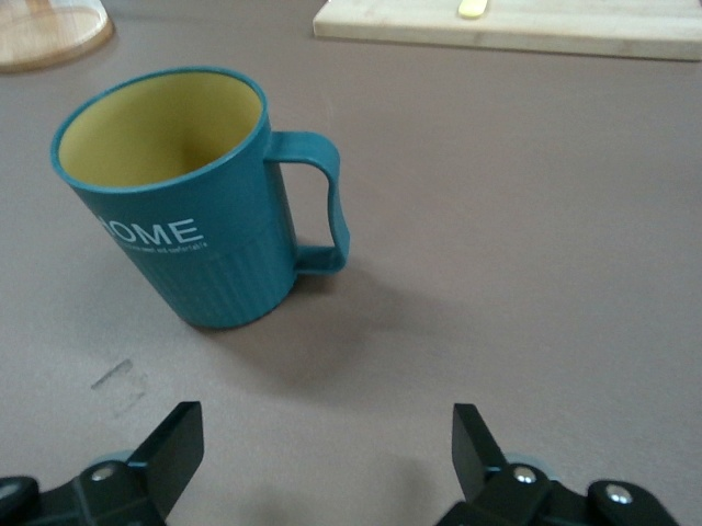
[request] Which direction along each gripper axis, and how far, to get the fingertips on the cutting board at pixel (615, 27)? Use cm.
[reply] Measured from the fingertips in the gripper frame, the cutting board at pixel (615, 27) lies 22 cm to the right, 24 cm up and 20 cm forward.
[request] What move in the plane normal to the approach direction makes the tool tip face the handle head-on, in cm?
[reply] Adjust 1 cm to the left and 11 cm up.
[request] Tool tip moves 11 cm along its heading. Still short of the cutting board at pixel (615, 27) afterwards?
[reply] yes
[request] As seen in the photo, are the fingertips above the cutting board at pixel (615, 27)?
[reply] No.
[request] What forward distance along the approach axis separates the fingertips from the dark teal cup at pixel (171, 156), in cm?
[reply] Estimated 6 cm.
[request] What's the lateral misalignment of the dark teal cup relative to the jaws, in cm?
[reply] 8 cm to the left to line up with the dark teal cup.
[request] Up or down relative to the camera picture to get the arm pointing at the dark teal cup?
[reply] It has to go up to point at the dark teal cup.
